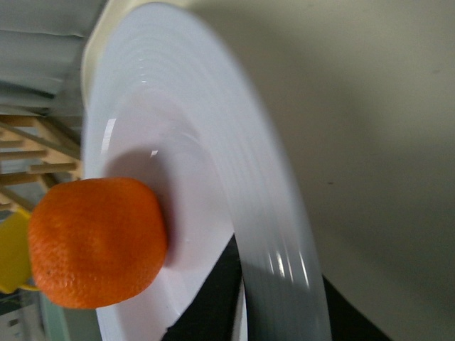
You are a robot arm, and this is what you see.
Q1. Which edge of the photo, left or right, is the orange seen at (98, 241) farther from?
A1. right

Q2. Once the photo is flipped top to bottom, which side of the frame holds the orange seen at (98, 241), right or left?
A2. left

